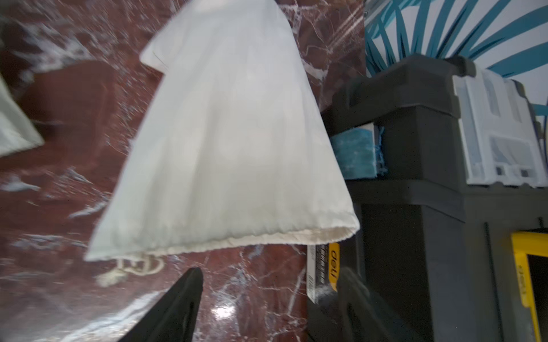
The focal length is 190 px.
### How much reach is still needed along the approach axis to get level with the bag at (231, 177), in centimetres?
approx. 4.2 centimetres

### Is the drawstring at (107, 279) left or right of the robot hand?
left

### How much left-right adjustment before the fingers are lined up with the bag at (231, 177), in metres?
0.025 metres left

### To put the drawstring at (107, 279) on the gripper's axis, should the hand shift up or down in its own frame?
down

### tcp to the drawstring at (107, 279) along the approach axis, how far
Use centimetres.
approx. 6.8 centimetres

